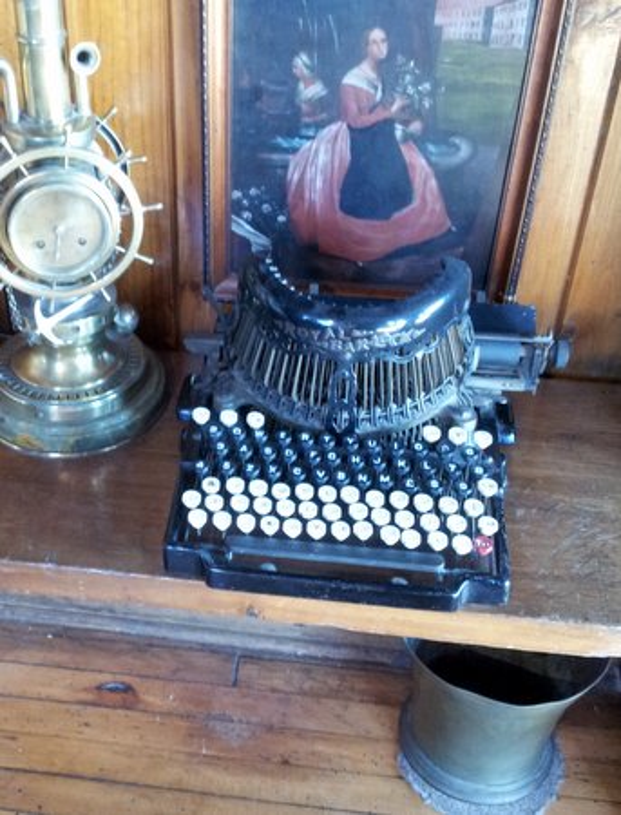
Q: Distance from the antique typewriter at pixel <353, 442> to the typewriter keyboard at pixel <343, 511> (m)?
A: approx. 0.06 meters
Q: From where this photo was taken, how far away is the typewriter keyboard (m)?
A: approx. 1.31 meters
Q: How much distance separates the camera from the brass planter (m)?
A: approx. 1.52 meters
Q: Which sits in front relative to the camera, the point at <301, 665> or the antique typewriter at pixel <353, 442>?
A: the antique typewriter at pixel <353, 442>
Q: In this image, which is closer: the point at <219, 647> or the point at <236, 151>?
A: the point at <236, 151>
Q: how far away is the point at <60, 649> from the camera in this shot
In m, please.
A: approx. 1.76 meters
